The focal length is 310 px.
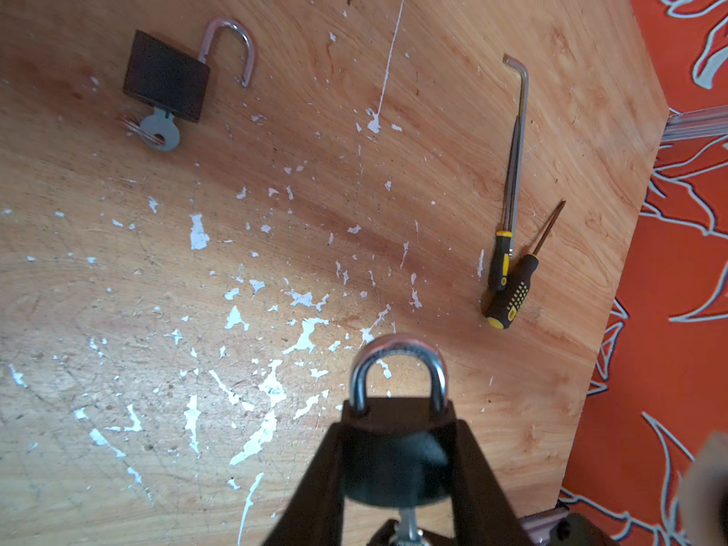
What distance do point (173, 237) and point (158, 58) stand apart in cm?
8.5

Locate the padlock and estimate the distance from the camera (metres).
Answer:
[397, 465], 0.083 metres

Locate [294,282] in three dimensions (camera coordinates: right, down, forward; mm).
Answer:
(-48, 6, 224)

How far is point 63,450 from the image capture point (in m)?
0.182

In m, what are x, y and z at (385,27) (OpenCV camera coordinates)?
(0.017, -0.172, 0.223)

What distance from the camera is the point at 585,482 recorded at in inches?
21.47

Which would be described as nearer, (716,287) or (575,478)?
(716,287)

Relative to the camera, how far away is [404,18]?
0.753ft

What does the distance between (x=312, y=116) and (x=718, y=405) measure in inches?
27.13

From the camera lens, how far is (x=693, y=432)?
443mm

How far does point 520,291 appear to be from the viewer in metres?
0.319

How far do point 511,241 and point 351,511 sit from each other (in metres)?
0.295

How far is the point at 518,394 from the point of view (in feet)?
1.297

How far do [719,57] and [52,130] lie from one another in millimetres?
793

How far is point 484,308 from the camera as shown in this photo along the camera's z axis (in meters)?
0.332

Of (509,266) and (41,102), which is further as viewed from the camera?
(509,266)

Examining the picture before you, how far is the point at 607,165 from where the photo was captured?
42.2cm

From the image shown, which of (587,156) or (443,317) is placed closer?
(443,317)
